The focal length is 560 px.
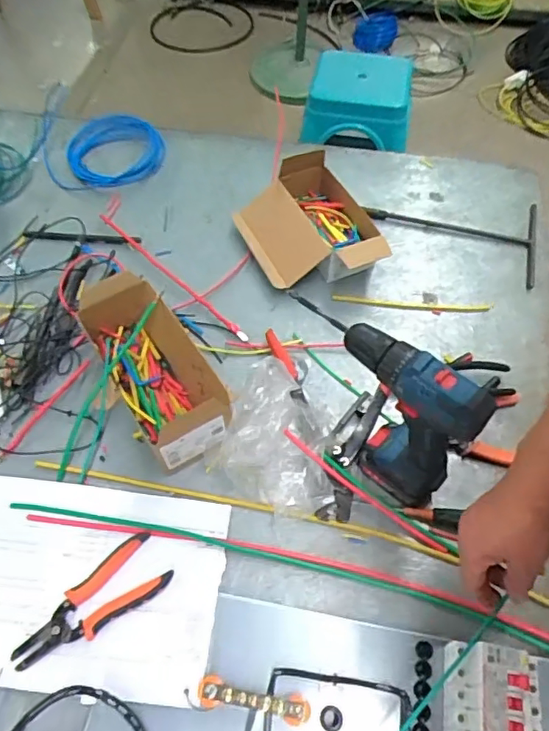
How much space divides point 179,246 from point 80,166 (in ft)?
0.833

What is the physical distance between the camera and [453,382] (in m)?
0.506

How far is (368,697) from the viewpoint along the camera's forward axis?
537 mm

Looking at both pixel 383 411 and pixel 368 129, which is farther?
pixel 368 129

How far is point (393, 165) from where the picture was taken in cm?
100.6

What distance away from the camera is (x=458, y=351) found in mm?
779

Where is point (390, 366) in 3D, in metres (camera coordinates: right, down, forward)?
(0.111, 0.001, 0.532)

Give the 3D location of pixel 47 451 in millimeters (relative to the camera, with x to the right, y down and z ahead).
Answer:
(-281, 107, 687)

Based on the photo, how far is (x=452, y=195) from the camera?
3.135 feet

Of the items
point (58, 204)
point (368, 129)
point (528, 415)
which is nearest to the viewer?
point (528, 415)

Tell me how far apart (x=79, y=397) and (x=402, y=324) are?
18.17 inches

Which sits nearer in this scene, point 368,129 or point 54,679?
point 54,679

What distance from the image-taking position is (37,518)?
62.9 cm

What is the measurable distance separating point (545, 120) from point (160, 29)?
163.0 centimetres

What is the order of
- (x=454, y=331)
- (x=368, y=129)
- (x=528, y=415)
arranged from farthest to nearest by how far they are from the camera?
(x=368, y=129) > (x=454, y=331) > (x=528, y=415)

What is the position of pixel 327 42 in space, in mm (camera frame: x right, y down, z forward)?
(241, -1462, 2512)

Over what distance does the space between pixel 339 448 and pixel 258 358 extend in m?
0.171

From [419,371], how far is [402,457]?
0.148 meters

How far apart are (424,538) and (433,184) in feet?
2.055

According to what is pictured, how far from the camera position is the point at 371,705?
53.5 centimetres

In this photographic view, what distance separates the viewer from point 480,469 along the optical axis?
683mm

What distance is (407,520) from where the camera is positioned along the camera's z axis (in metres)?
0.645
